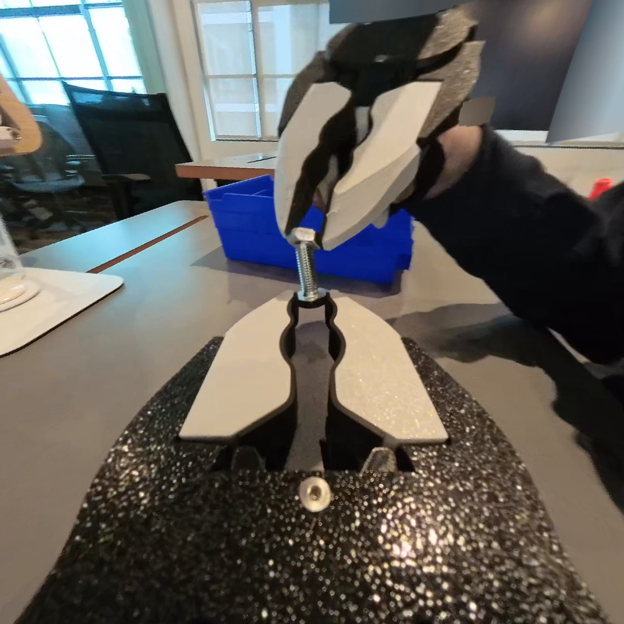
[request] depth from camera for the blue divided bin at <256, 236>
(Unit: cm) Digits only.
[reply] 38.6
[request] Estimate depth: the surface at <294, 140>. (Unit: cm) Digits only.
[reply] 12.5
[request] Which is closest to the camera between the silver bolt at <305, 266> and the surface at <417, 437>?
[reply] surface at <417, 437>
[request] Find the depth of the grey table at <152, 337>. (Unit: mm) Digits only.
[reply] 263
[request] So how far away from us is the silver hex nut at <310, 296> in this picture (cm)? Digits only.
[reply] 12.2
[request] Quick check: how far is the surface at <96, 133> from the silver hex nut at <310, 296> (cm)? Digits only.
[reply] 151.6
